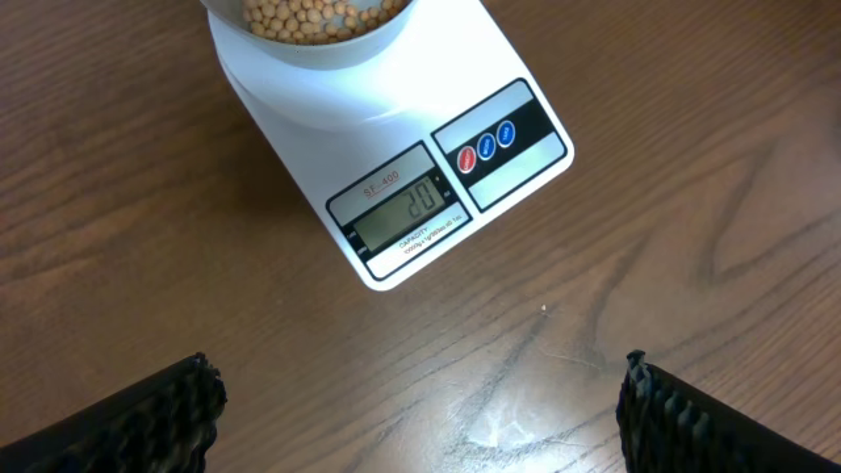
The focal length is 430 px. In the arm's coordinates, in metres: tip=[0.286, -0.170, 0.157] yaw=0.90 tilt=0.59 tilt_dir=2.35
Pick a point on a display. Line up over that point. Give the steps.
Display: pixel (418, 201)
Going straight down, the gripper lands at: (400, 327)
Error right in the image ≈ 0.009 m
Error up in the image ≈ 0.074 m
Image right, in the arm's axes = (cos(yaw), sin(yaw)) = (cos(0.90), sin(0.90)) = (0.622, 0.783)
Image up, in the arm's axes = (-sin(yaw), cos(yaw)) = (-0.783, 0.622)
Move = error right × image right + error up × image up = 0.009 × (0.622, 0.783) + 0.074 × (-0.783, 0.622) = (-0.052, 0.053) m
New position = tip + move = (0.286, -0.170) + (-0.052, 0.053) = (0.234, -0.117) m
Length of the move = √((-0.052)² + 0.053²) = 0.074 m
Lined up already (within 0.02 m)? 0.074 ≥ 0.02, so no
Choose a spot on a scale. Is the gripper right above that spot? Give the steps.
Scale: pixel (418, 138)
Going straight down, the gripper lands at: (400, 327)
Error right in the image ≈ 0.008 m
Error up in the image ≈ 0.110 m
Image right, in the arm's axes = (cos(yaw), sin(yaw)) = (cos(0.90), sin(0.90)) = (0.622, 0.783)
Image up, in the arm's axes = (-sin(yaw), cos(yaw)) = (-0.783, 0.622)
Move = error right × image right + error up × image up = 0.008 × (0.622, 0.783) + 0.110 × (-0.783, 0.622) = (-0.081, 0.075) m
New position = tip + move = (0.286, -0.170) + (-0.081, 0.075) = (0.205, -0.095) m
Length of the move = √((-0.081)² + 0.075²) = 0.110 m
Lined up (within 0.02 m)? 0.110 ≥ 0.02, so no
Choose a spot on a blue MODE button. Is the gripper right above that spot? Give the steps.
Blue MODE button: pixel (506, 132)
Going straight down, the gripper lands at: (400, 327)
Error right in the image ≈ 0.060 m
Error up in the image ≈ 0.117 m
Image right, in the arm's axes = (cos(yaw), sin(yaw)) = (cos(0.90), sin(0.90)) = (0.622, 0.783)
Image up, in the arm's axes = (-sin(yaw), cos(yaw)) = (-0.783, 0.622)
Move = error right × image right + error up × image up = 0.060 × (0.622, 0.783) + 0.117 × (-0.783, 0.622) = (-0.054, 0.120) m
New position = tip + move = (0.286, -0.170) + (-0.054, 0.120) = (0.232, -0.050) m
Length of the move = √((-0.054)² + 0.120²) = 0.132 m
Lined up (within 0.02 m)? 0.132 ≥ 0.02, so no
